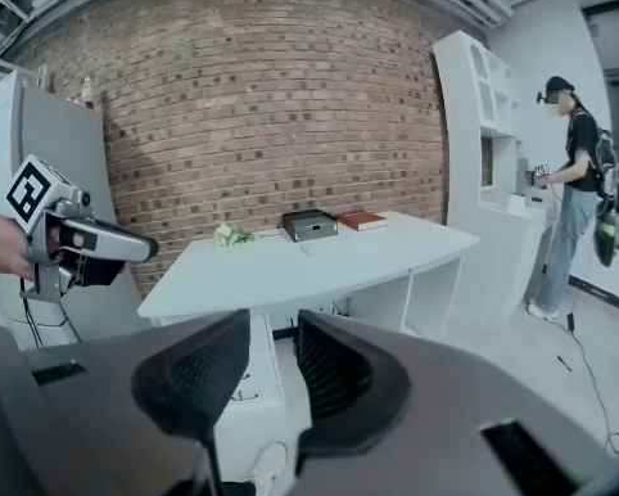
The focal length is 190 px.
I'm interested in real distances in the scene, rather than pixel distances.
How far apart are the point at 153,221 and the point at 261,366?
0.877 metres

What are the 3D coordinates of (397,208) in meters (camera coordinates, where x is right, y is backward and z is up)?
(0.588, -1.243, 0.245)

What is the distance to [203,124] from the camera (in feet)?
2.411

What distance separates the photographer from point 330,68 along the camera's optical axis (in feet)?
2.667

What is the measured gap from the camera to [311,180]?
1.006 m

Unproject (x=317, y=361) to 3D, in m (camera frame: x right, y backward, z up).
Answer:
(0.006, -0.098, -0.060)

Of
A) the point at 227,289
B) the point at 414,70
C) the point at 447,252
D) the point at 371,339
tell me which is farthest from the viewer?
the point at 414,70

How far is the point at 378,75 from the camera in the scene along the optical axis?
89.8cm

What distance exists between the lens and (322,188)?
1041 mm

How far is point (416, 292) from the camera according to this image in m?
1.055

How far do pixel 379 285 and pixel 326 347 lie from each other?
87.0cm

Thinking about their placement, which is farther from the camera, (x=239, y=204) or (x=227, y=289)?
(x=239, y=204)

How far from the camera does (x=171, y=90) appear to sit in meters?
0.614

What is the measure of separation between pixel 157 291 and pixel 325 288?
500 mm

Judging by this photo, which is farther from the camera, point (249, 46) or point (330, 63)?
point (330, 63)

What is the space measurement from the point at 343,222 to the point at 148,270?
1142 millimetres

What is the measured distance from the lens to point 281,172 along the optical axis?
943 mm

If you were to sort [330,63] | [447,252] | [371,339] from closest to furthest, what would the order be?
[371,339] < [447,252] < [330,63]

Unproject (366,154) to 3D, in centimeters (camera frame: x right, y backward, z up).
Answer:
(34.9, -105.1, 53.2)

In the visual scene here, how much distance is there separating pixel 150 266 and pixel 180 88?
0.997m

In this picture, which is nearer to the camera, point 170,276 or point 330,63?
point 170,276

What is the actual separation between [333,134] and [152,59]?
3.562 feet

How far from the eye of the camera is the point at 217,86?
0.685 meters
